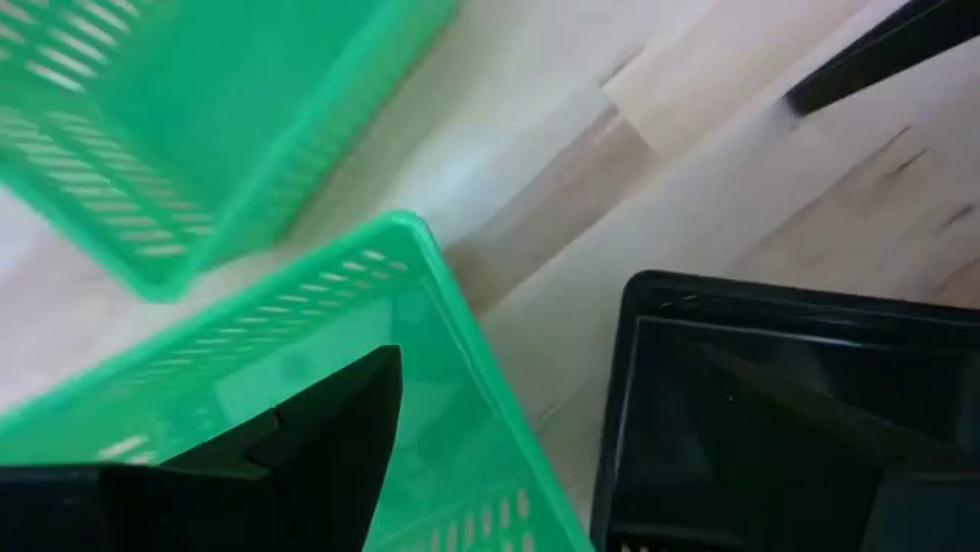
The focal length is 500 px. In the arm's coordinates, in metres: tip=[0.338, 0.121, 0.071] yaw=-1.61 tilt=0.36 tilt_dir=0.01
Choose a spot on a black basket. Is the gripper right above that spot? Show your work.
Black basket: pixel (882, 353)
Going straight down, the gripper lands at: (525, 333)
Offset right in the picture ≈ 0.133 m
Offset up in the picture ≈ -0.007 m
Picture right, in the arm's axes = (cos(yaw), sin(yaw)) = (cos(-1.61), sin(-1.61)) = (-0.039, -0.999)
Picture up, in the arm's axes = (-sin(yaw), cos(yaw)) = (0.999, -0.039)
Move = offset right × picture right + offset up × picture up = 0.133 × (-0.039, -0.999) + (-0.007) × (0.999, -0.039) = (-0.012, -0.133) m
Goal = tip + move = (0.338, 0.121) + (-0.012, -0.133) = (0.326, -0.012) m
Distance to move = √((-0.012)² + (-0.133)²) = 0.134 m
Lined up (within 0.02 m)? 0.134 ≥ 0.02, so no
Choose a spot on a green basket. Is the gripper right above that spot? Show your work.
Green basket: pixel (189, 106)
Going straight down, the gripper lands at: (525, 333)
Offset right in the picture ≈ -0.128 m
Offset up in the picture ≈ 0.087 m
Picture right, in the arm's axes = (cos(yaw), sin(yaw)) = (cos(-1.61), sin(-1.61)) = (-0.039, -0.999)
Picture up, in the arm's axes = (-sin(yaw), cos(yaw)) = (0.999, -0.039)
Move = offset right × picture right + offset up × picture up = -0.128 × (-0.039, -0.999) + 0.087 × (0.999, -0.039) = (0.092, 0.124) m
Goal = tip + move = (0.338, 0.121) + (0.092, 0.124) = (0.430, 0.245) m
Distance to move = √(0.092² + 0.124²) = 0.154 m
Lined up (within 0.02 m)? 0.154 ≥ 0.02, so no
